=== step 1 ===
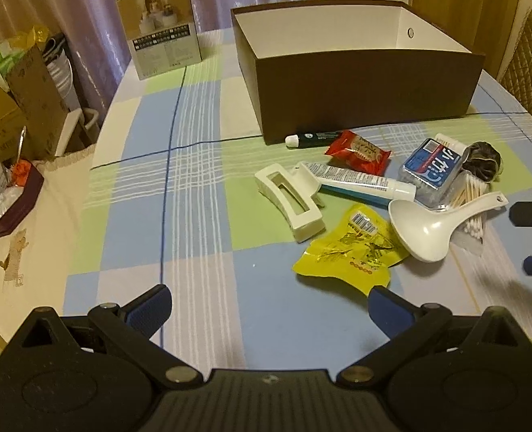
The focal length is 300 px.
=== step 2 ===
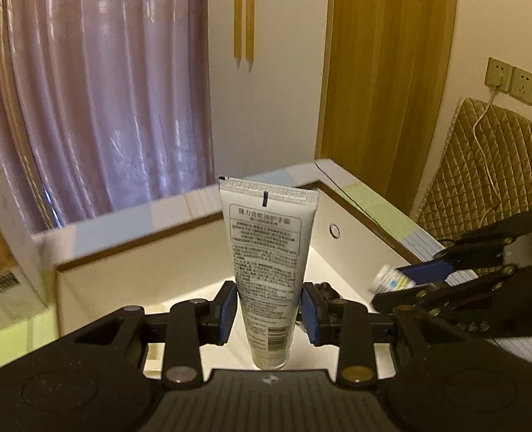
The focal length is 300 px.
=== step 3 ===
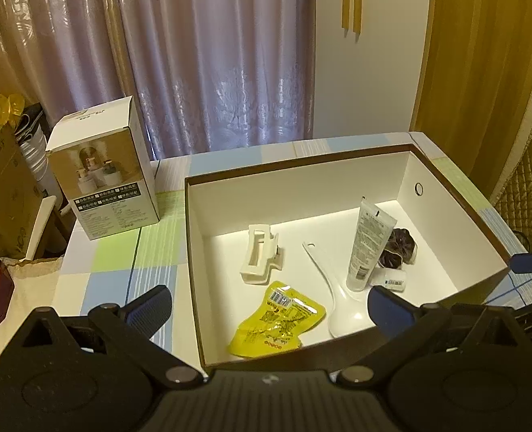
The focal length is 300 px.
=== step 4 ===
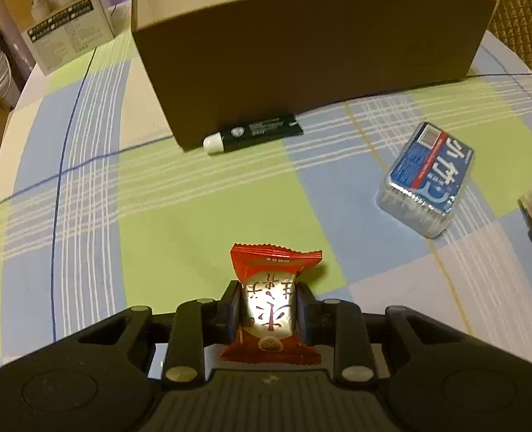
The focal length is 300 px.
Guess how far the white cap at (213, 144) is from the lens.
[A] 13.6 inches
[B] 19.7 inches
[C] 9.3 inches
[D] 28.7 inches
C
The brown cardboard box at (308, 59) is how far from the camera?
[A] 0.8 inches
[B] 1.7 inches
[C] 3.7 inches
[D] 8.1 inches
D
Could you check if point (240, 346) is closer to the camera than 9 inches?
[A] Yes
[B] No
A
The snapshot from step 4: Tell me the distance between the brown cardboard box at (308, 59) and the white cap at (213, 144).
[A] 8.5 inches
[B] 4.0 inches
B
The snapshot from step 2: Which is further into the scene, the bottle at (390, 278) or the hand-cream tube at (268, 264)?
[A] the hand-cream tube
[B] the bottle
B
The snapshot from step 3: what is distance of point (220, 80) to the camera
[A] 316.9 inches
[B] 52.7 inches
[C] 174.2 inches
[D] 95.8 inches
B
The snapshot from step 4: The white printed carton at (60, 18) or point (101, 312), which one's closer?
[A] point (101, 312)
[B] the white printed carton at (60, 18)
A
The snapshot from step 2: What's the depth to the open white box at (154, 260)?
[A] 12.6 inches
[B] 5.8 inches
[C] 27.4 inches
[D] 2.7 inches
A
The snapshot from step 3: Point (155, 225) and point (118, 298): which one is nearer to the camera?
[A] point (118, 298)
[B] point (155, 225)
A
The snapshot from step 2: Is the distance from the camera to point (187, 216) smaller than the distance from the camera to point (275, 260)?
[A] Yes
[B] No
B
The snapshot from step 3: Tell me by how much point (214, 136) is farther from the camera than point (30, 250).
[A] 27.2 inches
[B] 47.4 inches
A
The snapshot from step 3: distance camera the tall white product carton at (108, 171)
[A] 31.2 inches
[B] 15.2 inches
B
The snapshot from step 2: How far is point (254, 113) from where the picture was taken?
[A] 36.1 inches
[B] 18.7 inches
A
